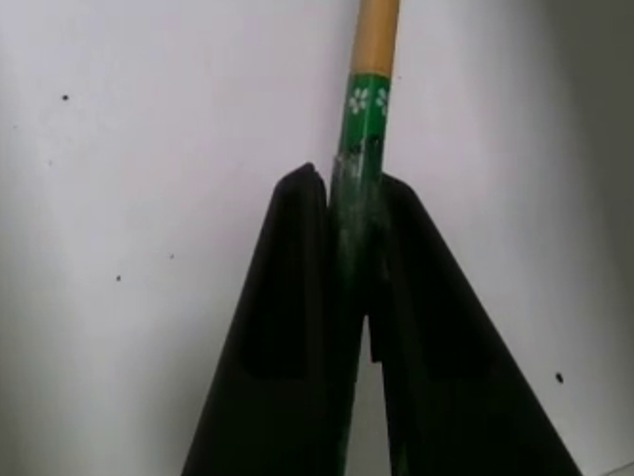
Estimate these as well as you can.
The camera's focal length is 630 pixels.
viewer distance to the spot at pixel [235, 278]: 18.1 cm
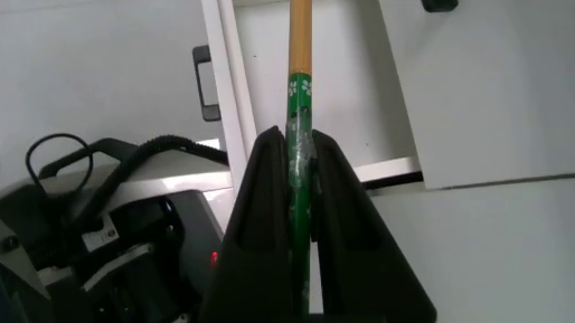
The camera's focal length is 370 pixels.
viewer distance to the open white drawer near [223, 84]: 36.7 cm
